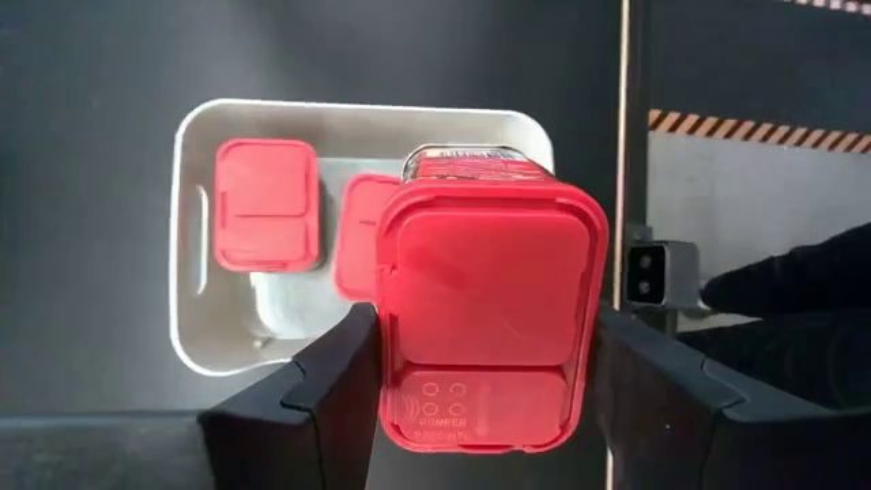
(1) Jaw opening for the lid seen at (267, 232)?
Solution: approx. 4.8 cm
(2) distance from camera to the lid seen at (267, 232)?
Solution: approx. 21.5 cm
